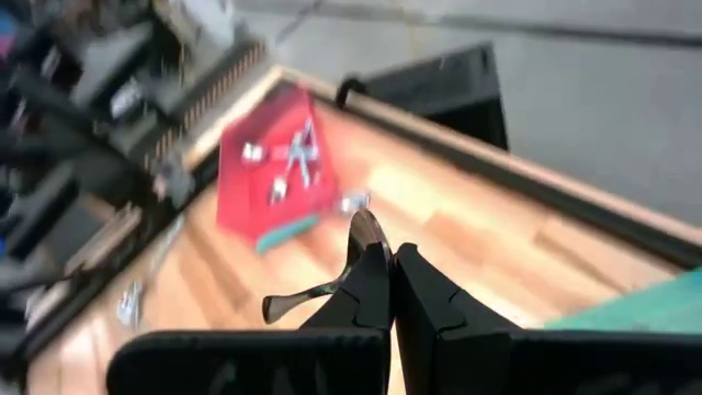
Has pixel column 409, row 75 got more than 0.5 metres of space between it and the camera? yes
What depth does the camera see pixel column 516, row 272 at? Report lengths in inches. Pixel column 516, row 272 sits about 14.9 inches away.
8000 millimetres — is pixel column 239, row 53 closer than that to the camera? yes
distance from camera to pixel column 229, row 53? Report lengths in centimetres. It's about 332.1 centimetres away.
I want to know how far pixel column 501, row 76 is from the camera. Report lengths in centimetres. Close to 174.2 centimetres.
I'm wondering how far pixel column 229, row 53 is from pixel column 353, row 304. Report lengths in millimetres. Around 3732 millimetres, point to point.
